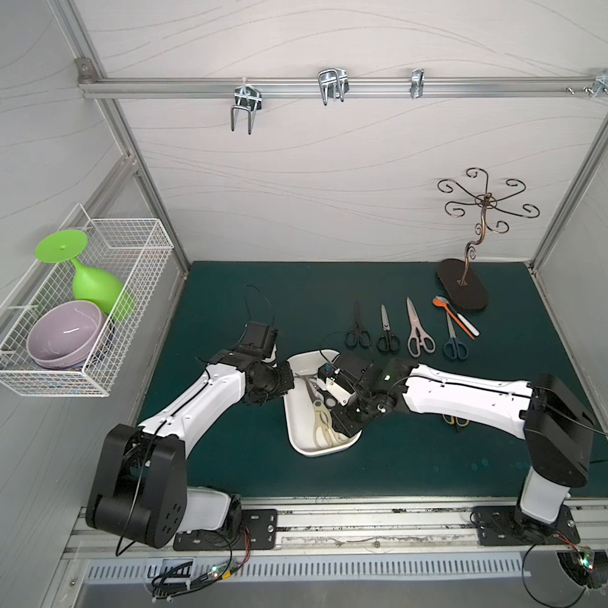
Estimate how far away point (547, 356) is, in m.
1.030
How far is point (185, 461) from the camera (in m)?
0.446
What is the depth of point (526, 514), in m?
0.643
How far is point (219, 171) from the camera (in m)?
1.005
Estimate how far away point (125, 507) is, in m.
0.427
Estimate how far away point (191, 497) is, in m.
0.528
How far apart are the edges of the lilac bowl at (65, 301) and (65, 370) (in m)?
0.123
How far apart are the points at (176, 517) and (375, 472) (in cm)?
48.8
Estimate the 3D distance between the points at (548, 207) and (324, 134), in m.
0.699
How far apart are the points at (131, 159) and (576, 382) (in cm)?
128.8
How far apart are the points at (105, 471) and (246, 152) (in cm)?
80.9
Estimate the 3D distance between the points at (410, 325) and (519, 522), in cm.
53.6
